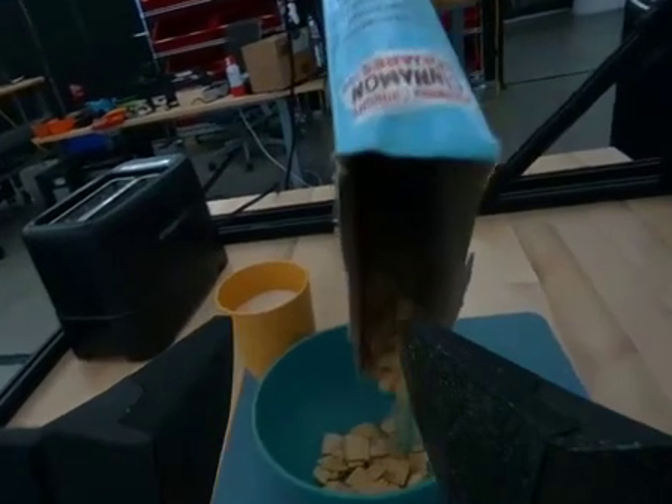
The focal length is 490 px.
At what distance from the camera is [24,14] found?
4017 mm

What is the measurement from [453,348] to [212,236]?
1.933 feet

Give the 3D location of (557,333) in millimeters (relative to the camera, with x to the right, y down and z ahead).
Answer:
(196, 74, 458)

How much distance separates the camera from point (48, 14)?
13.371 ft

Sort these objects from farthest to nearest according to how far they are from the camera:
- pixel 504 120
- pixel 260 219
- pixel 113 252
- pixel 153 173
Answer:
1. pixel 504 120
2. pixel 260 219
3. pixel 153 173
4. pixel 113 252

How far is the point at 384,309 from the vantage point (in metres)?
0.216

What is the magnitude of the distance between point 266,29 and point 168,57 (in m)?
1.111

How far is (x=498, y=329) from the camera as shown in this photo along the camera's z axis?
46.8 centimetres

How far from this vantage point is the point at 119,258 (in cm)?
47.0

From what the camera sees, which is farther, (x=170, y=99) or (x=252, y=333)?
(x=170, y=99)

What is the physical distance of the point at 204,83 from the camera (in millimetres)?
3089

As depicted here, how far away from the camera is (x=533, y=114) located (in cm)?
381.3

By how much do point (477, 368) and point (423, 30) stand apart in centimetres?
13.8

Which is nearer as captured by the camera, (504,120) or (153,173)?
(153,173)

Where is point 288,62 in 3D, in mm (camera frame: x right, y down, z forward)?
(-260, -1019, 2608)

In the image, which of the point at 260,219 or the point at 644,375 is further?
the point at 260,219

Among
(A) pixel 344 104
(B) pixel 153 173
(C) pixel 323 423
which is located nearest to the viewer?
(A) pixel 344 104

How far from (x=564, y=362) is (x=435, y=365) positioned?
1.237 feet

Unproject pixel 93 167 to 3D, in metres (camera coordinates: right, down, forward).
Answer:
(-1.557, -0.545, 2.970)

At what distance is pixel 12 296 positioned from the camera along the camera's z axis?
2.716 m

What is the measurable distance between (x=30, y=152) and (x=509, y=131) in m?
3.692

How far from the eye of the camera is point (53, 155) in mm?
3414

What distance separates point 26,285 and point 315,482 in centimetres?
313.3
